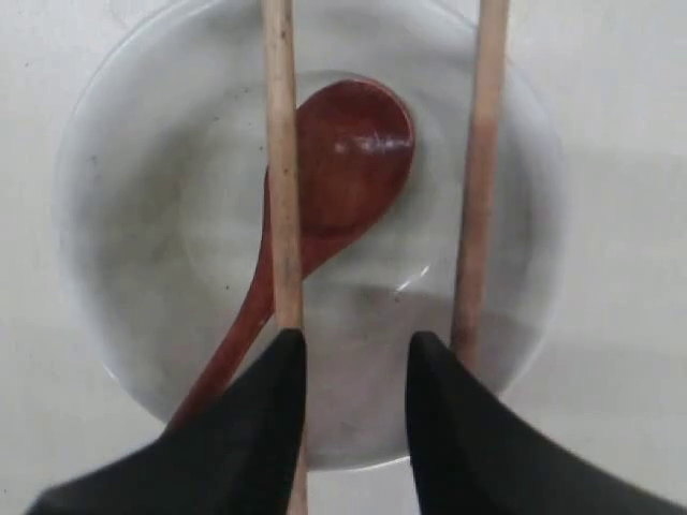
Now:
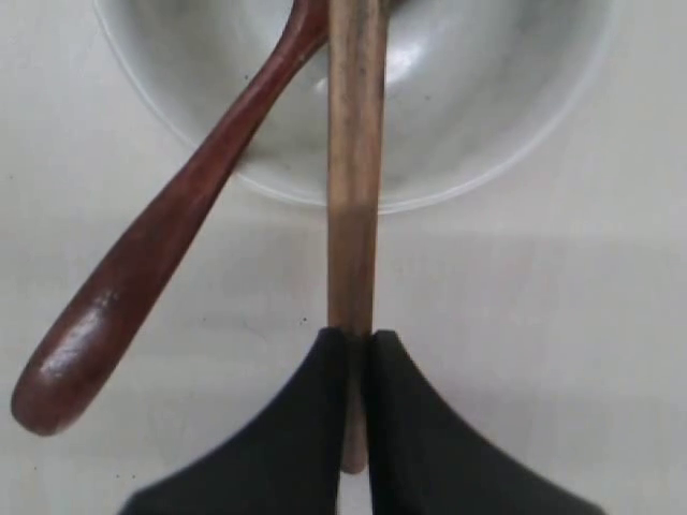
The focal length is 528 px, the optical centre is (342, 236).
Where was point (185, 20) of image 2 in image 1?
[164, 264]
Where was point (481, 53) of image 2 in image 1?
[445, 271]
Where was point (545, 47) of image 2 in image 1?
[492, 311]
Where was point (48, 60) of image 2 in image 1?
[56, 259]
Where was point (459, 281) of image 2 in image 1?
hidden
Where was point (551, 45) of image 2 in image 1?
[496, 312]
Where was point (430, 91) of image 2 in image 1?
[400, 296]
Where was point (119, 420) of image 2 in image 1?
out of view
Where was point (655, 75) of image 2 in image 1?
[629, 274]
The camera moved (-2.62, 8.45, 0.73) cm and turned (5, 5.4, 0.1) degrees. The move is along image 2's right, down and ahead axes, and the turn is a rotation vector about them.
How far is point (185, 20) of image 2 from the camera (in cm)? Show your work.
In image 1: (164, 264)
Lens distortion: small
Without the rotation = (164, 264) rotated by (-5, -5.4, -0.1) degrees = (105, 313)
Disparity in y = 313 - 20 = 293 px
Pixels from centre = 313 - 236 = 77 px
Depth = (focal length × move down - pixels from centre × move ahead) / disparity = (528 × 8.45 - 77 × 0.73) / 293 = (4461.6 - 56.21) / 293 = 4405.39 / 293 = 15.0 cm
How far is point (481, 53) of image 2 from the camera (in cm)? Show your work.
In image 1: (445, 271)
Lens distortion: small
Without the rotation = (445, 271) rotated by (-5, -5.4, -0.1) degrees = (395, 317)
Disparity in y = 317 - 53 = 264 px
Pixels from centre = 317 - 236 = 81 px
Depth = (focal length × move down - pixels from centre × move ahead) / disparity = (528 × 8.45 - 81 × 0.73) / 264 = (4461.6 - 59.13) / 264 = 4402.47 / 264 = 16.7 cm
